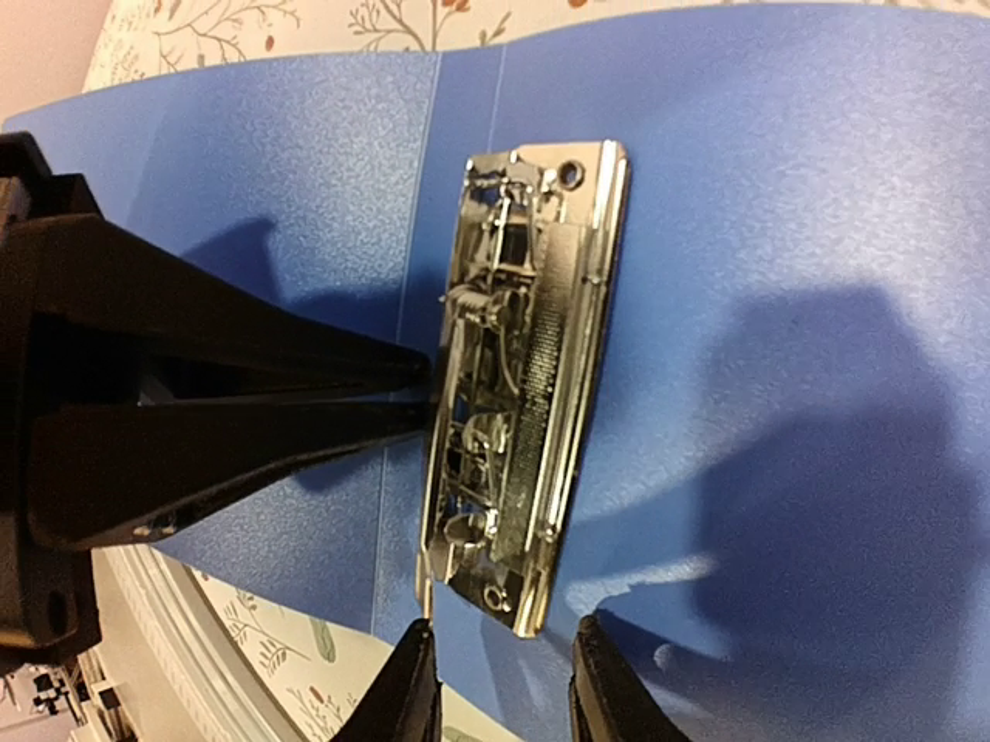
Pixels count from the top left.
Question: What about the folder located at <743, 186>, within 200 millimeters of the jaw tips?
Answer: yes

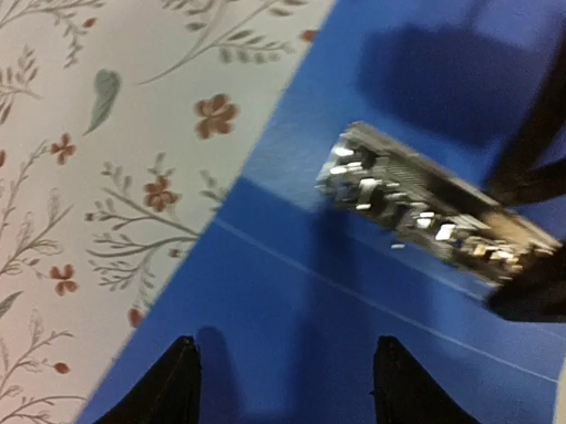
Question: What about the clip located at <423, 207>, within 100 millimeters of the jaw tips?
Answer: yes

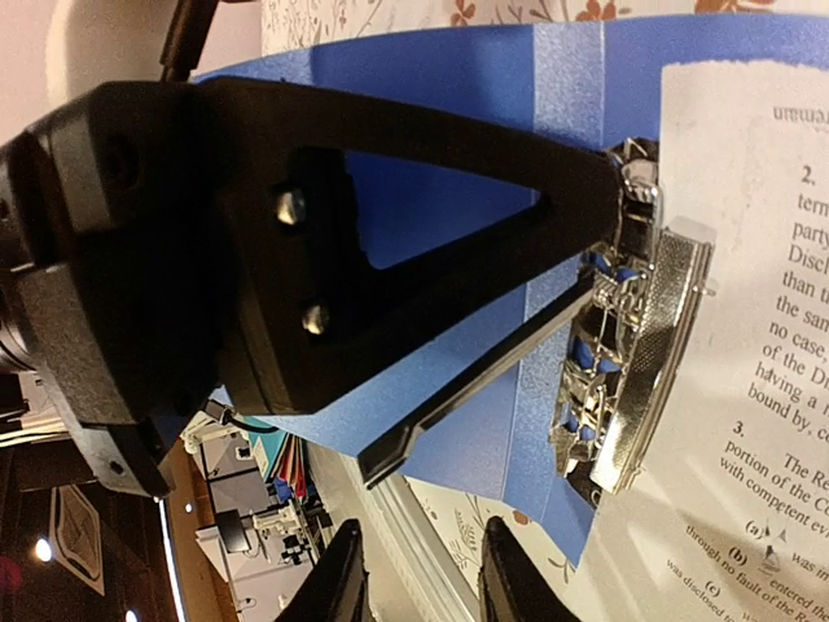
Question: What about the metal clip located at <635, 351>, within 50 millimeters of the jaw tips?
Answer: no

